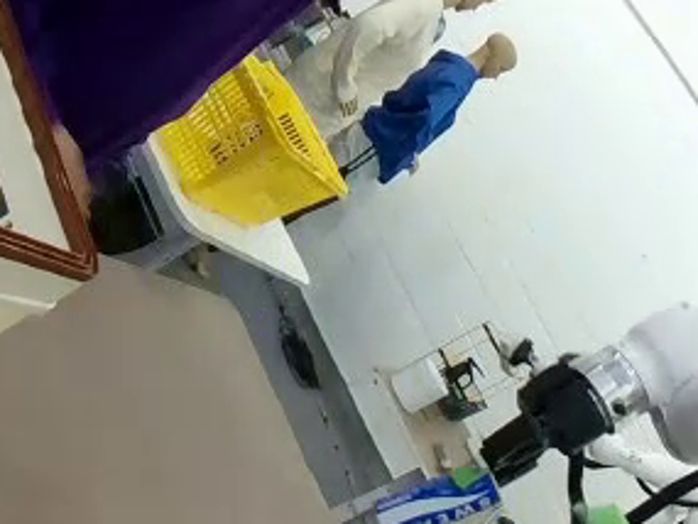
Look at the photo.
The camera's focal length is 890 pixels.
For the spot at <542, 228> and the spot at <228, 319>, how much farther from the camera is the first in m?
2.59
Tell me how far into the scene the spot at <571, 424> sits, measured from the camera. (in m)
0.89
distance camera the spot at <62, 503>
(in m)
0.66
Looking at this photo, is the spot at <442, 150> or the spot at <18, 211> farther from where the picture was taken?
spot at <442, 150>
